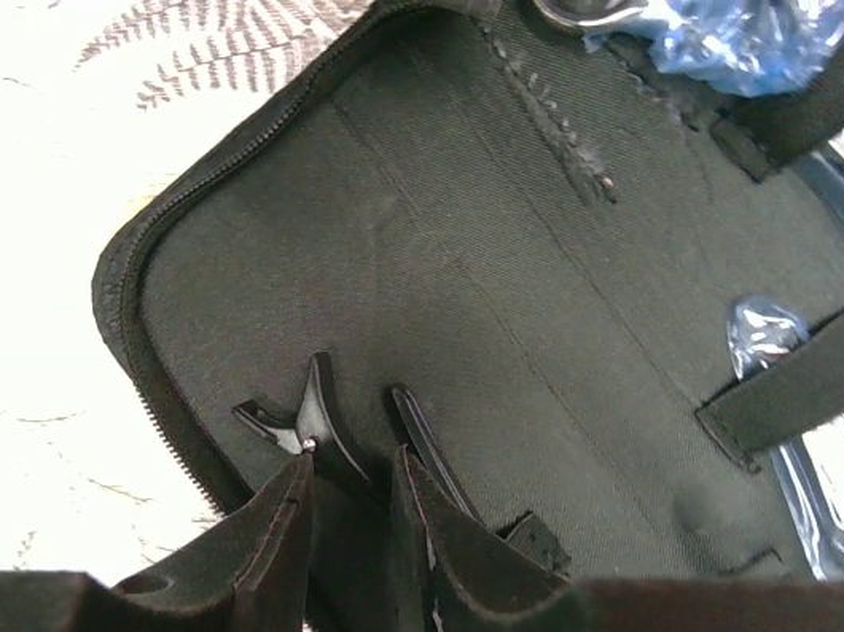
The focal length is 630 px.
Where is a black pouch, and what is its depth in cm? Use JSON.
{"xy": [513, 231], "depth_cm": 14.9}
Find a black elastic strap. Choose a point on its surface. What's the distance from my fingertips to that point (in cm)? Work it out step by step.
Where the fingertips would meet: at (351, 469), depth ≈ 14.9 cm
Black elastic strap: at (819, 382), depth ≈ 13.6 cm
Forward = object depth - fingertip depth = 13.6 - 14.9 = -1.3 cm
Right of the fingertips ≈ 10.3 cm
Down from the fingertips ≈ -2.1 cm
Distance = sqrt(forward^2 + right^2 + down^2) = sqrt((-1.3)^2 + 10.3^2 + (-2.1)^2) = 10.6 cm
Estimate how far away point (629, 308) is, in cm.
14.4
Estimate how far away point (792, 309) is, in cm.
13.8
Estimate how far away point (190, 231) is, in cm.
16.3
